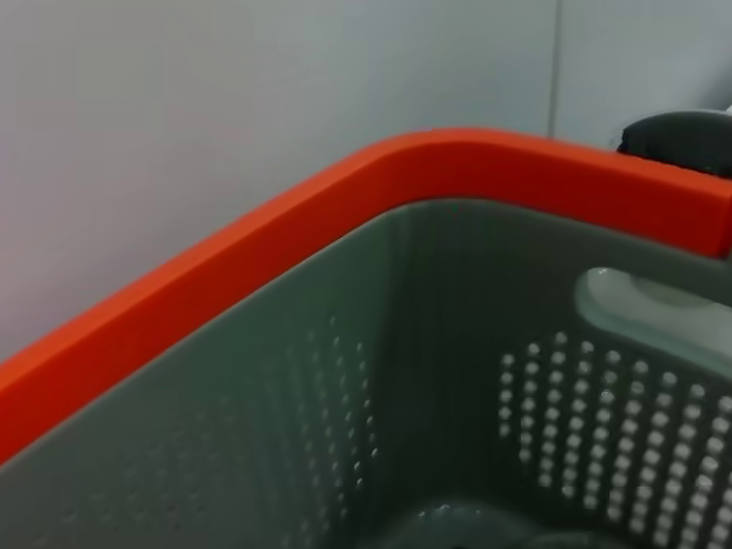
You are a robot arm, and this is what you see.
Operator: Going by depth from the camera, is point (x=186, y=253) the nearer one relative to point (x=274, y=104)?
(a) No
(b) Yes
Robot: b
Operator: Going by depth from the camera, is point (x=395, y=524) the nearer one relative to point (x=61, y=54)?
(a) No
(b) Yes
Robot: a
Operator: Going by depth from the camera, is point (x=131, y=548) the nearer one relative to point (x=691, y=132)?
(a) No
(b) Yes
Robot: b
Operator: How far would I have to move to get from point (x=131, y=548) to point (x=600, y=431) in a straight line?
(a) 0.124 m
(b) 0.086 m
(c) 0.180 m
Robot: c
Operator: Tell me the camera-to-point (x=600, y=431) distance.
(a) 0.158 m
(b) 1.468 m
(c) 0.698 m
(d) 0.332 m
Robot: d
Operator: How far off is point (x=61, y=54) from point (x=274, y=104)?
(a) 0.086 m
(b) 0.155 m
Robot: a
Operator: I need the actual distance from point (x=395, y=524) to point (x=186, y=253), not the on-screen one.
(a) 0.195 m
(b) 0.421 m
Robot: a
